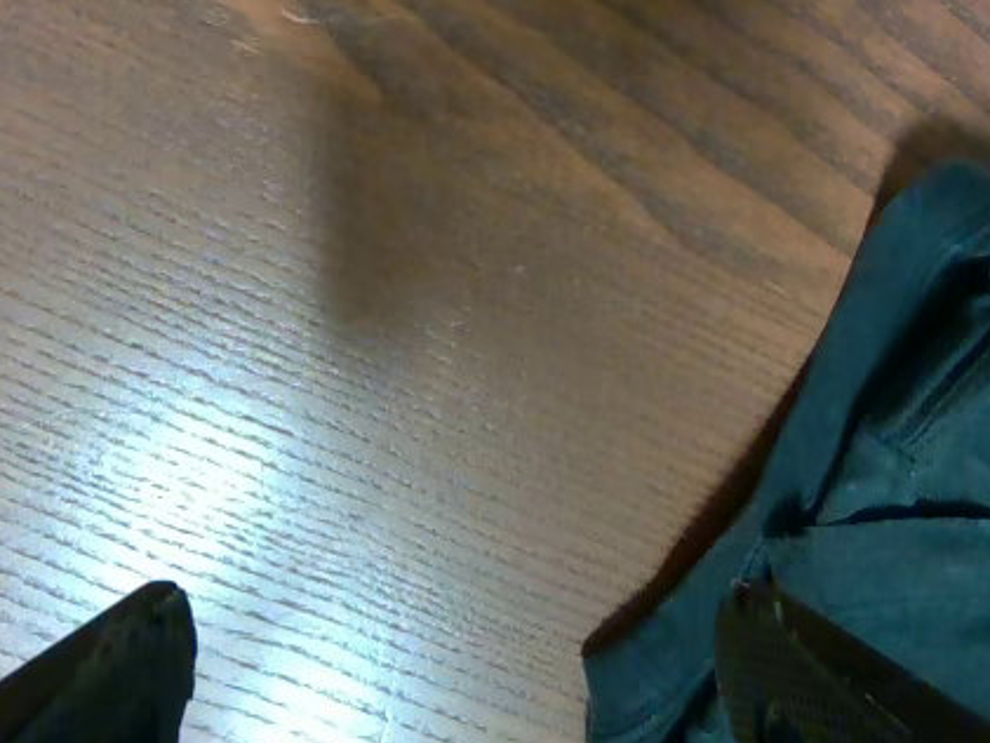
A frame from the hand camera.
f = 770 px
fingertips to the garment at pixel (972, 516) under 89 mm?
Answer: No
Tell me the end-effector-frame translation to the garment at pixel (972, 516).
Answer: Right 142 mm, down 60 mm, forward 96 mm
